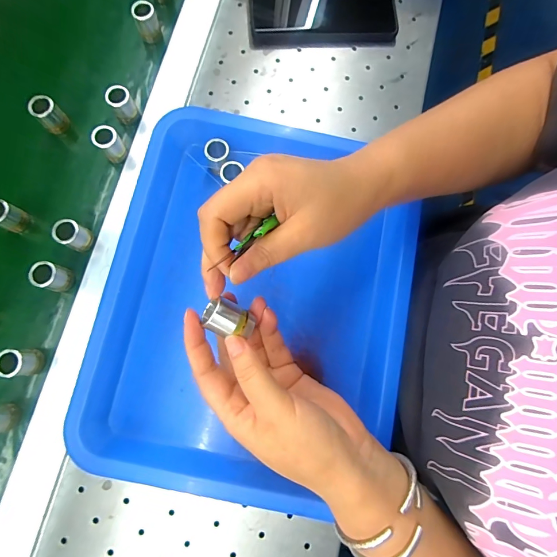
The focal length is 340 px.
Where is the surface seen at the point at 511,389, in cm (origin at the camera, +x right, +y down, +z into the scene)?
(13.1, 6.2, 19.0)

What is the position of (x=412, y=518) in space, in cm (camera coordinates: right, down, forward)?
(8.2, 14.7, 20.8)

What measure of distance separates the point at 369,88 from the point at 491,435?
1.129 feet

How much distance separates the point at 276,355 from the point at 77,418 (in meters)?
0.176

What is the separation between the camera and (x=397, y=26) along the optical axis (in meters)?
0.373

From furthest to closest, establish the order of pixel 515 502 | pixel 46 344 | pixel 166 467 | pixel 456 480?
pixel 46 344
pixel 166 467
pixel 456 480
pixel 515 502

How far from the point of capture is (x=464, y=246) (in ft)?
0.810

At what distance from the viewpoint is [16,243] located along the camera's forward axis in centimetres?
35.9

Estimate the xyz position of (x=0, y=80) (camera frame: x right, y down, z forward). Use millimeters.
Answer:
(-301, -214, 366)

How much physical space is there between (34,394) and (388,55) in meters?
0.499

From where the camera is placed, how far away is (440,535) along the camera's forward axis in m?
0.212

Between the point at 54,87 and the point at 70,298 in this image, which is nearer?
the point at 70,298

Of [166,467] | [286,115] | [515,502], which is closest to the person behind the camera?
[515,502]

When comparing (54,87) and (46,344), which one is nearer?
(46,344)

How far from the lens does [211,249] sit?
0.193m

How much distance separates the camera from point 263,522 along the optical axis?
0.953 ft

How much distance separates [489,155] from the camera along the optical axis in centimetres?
26.3

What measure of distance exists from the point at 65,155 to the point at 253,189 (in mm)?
278

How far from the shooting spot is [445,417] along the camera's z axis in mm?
218

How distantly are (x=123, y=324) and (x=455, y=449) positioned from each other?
0.969ft

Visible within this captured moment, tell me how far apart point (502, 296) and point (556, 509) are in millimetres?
110

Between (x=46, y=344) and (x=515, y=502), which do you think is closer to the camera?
(x=515, y=502)

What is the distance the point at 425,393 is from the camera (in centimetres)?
24.2
